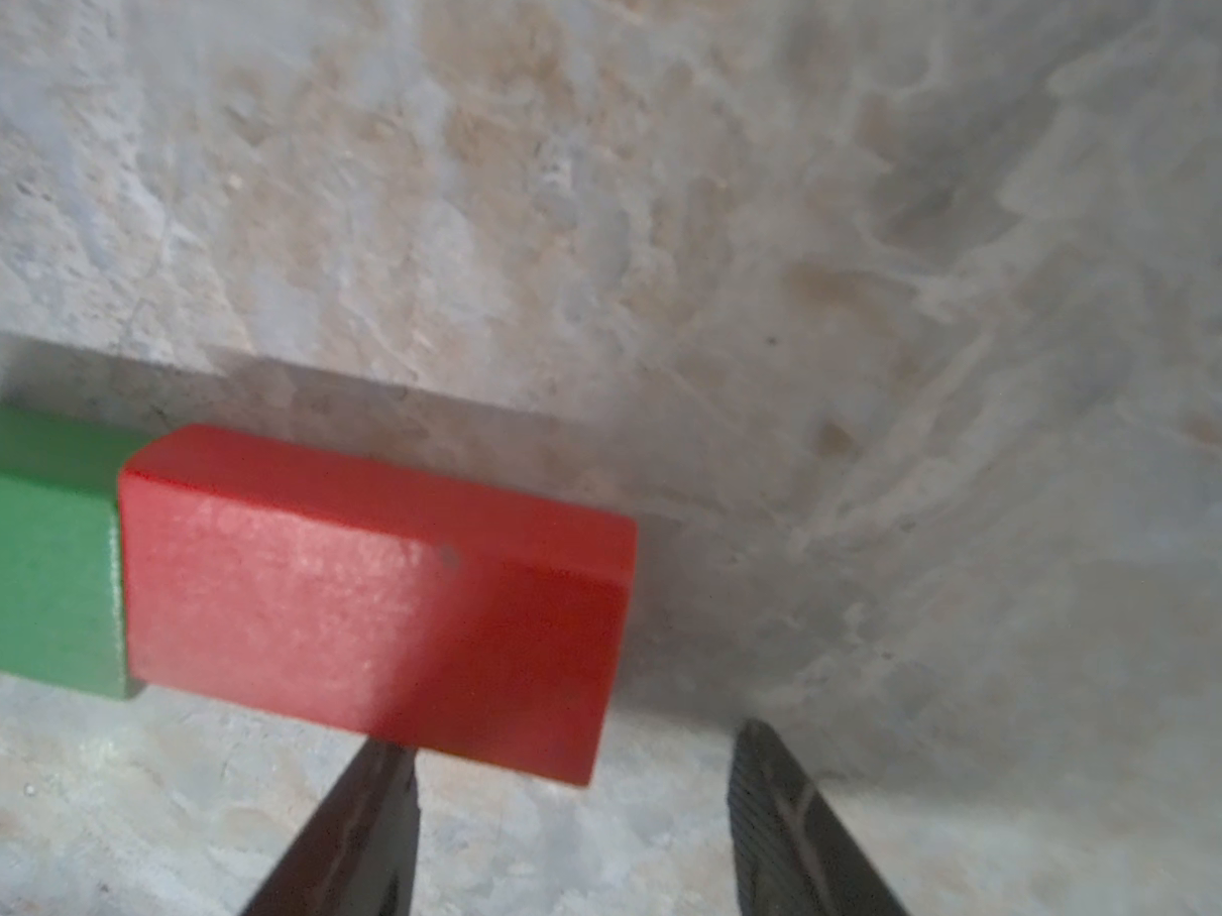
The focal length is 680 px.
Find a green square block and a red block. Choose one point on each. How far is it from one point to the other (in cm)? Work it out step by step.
Green square block: at (1, 478), depth ≈ 8.3 cm
Red block: at (350, 592), depth ≈ 8.1 cm
Gap in the image plane ≈ 4.5 cm
Depth gap = 8.3 − 8.1 = 0.2 cm
Straight-line distance = √(gap in the image plane² + depth gap²) = √(4.5² + 0.2²) = 4.5 cm
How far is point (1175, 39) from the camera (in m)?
0.07
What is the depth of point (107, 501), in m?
0.08
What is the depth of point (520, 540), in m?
0.08
